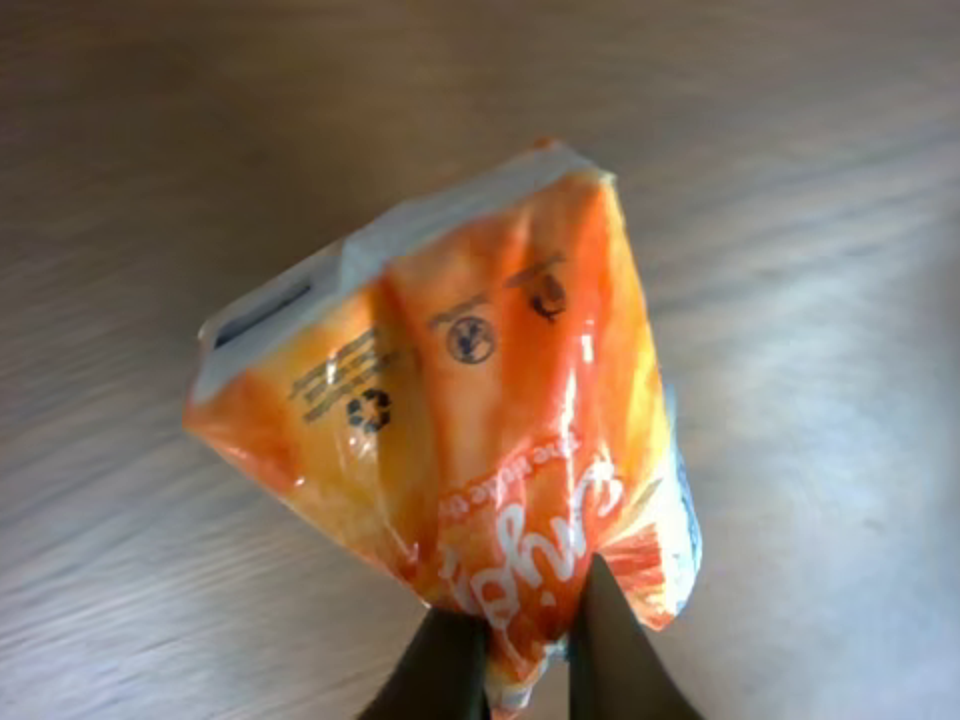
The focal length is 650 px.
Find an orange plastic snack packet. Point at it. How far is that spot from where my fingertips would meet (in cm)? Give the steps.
Where the fingertips would meet: at (530, 591), depth ≈ 9.5 cm
Orange plastic snack packet: at (429, 387), depth ≈ 7.8 cm
Ahead = object depth - fingertip depth = 7.8 - 9.5 = -1.7 cm
Right of the fingertips ≈ -1.2 cm
Down from the fingertips ≈ -3.1 cm
Distance = √(ahead² + right² + down²) = √((-1.7)² + (-1.2)² + (-3.1)²) = 3.7 cm
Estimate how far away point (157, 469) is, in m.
0.142
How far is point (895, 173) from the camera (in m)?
0.149
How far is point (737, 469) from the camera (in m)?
0.173
